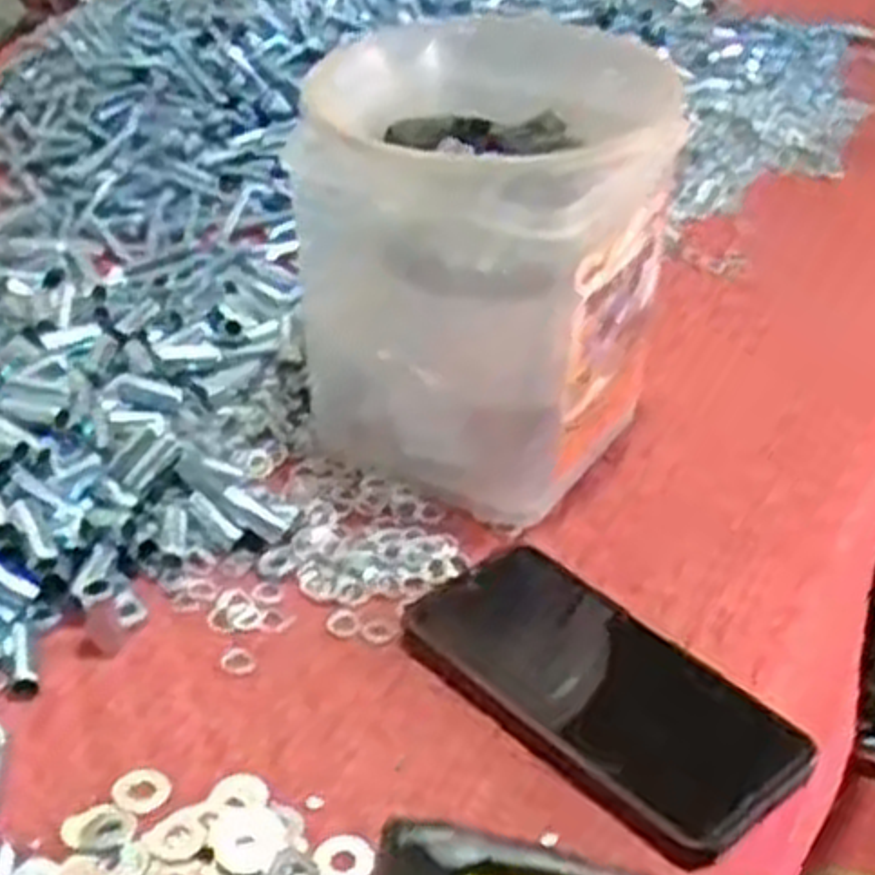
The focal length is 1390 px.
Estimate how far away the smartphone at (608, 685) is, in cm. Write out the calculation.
Edge pixels: (451, 578), (763, 818)
Actual span parallel to the image plane ≈ 16.3 cm
Span in pixels = √((763 − 451)² + (818 − 578)²) = 394 px
Depth = focal length × actual span ÷ span in pixels = 1390 × 16.3 ÷ 394 = 57.5 cm
